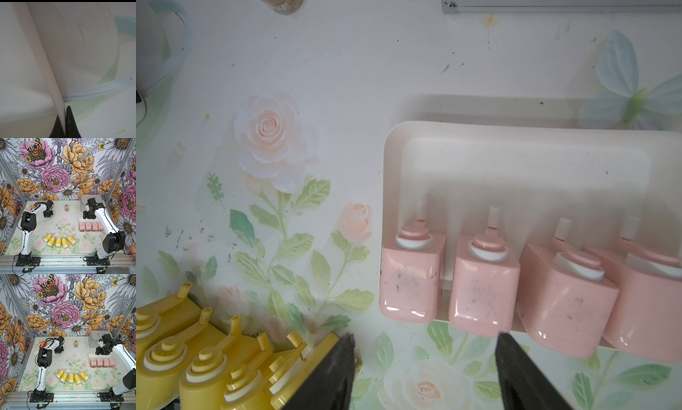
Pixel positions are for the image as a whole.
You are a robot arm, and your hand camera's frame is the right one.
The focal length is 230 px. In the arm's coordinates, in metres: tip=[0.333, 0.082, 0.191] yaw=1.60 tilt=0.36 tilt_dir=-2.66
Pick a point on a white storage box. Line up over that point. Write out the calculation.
White storage box: at (530, 164)
Where the gripper would land: (452, 233)
Error right in the image: about 0.083 m
Error up in the image: about 0.073 m
Image right, in the arm's axes = (cos(yaw), sin(yaw)) = (cos(1.60), sin(1.60)) = (-0.029, 1.000)
Image up, in the arm's axes = (-sin(yaw), cos(yaw)) = (-1.000, -0.029)
Move = error right * image right + error up * image up = 0.083 * (-0.029, 1.000) + 0.073 * (-1.000, -0.029) = (-0.075, 0.081) m
Target = tip + move = (0.333, 0.082) + (-0.075, 0.081) = (0.258, 0.163) m
Distance to move = sqrt((-0.075)^2 + 0.081^2) = 0.110 m
Lined up before the move (within 0.02 m)? 0.110 >= 0.02, so no
